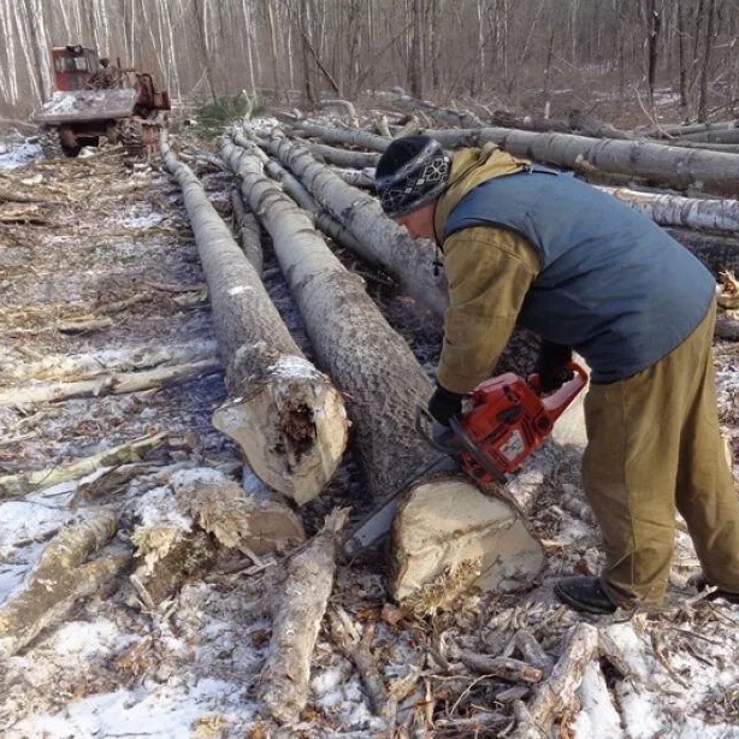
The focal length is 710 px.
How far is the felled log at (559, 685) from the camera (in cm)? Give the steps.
Edge pixels: (595, 627), (536, 726)
True size ~ 37.1 cm
Size in pixels = sqrt((595 - 536)**2 + (726 - 627)**2) = 115 px
Distance from the camera = focal length * true size / size in pixels = 710 * 37.1 / 115 = 229.1 cm
